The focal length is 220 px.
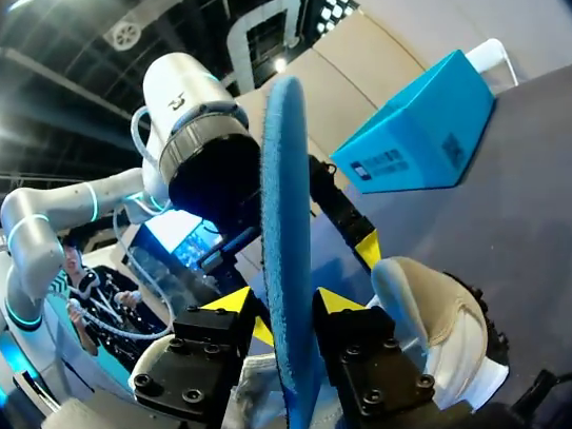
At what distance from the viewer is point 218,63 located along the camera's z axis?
4128 mm

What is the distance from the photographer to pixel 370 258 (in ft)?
0.47

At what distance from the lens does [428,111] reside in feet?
0.81

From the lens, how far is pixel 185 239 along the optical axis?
5.622 ft

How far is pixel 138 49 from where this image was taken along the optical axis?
2.46 meters

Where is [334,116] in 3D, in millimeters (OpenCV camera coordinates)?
(512, -1027, 2136)

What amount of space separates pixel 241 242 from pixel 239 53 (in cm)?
562.9

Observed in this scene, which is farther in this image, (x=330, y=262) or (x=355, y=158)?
(x=355, y=158)

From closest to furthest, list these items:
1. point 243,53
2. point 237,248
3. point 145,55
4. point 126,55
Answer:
1. point 237,248
2. point 126,55
3. point 145,55
4. point 243,53

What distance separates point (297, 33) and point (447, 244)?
247.88 inches

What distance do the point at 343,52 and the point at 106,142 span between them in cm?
496.6

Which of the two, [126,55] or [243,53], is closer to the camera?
[126,55]

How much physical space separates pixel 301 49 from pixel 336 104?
395.8cm

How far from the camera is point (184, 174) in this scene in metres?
0.11

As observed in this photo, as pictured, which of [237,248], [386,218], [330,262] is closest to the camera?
[237,248]

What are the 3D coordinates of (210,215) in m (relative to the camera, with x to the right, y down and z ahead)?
(-0.056, 0.001, 0.159)

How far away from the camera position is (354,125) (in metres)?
2.14

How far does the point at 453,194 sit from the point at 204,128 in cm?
32.5

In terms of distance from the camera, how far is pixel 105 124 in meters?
3.22

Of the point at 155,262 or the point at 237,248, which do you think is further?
the point at 155,262

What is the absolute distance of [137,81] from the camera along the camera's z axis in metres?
3.06

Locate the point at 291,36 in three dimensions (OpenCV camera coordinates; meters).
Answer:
(0.145, -4.602, 4.391)

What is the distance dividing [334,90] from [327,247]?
2152 millimetres
